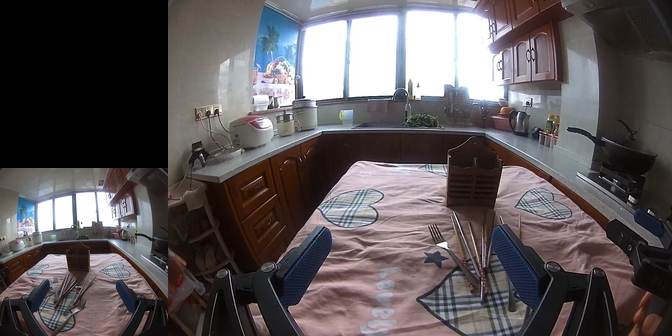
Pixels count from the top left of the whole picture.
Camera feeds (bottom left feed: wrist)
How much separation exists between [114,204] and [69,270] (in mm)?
1798

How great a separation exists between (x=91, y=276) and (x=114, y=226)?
6.812 feet

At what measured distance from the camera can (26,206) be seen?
1614mm

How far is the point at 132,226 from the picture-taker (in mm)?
1395

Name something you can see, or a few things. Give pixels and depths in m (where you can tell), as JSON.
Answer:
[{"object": "stove", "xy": [164, 258]}, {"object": "spoon", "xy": [73, 298], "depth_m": 0.282}, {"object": "brown wooden utensil holder", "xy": [78, 258], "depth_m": 0.489}, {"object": "pink cloth-covered table", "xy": [106, 303], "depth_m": 0.242}]

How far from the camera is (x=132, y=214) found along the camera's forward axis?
0.908 m

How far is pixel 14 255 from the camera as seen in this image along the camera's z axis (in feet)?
2.799

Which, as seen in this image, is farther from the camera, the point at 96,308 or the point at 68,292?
the point at 68,292

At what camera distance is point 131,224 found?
1.409 m

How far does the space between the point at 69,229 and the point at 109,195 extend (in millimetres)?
1376

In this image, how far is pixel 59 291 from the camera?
0.321 m

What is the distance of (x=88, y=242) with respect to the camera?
1571 millimetres

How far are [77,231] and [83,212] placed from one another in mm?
683

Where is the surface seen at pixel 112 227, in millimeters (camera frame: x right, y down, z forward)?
(782, -682, 2033)

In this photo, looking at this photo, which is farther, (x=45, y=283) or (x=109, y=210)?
(x=109, y=210)

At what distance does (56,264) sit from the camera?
2.054ft

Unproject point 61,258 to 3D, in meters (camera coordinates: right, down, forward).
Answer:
(-0.221, 0.065, 0.749)

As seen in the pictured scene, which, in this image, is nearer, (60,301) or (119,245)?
(60,301)
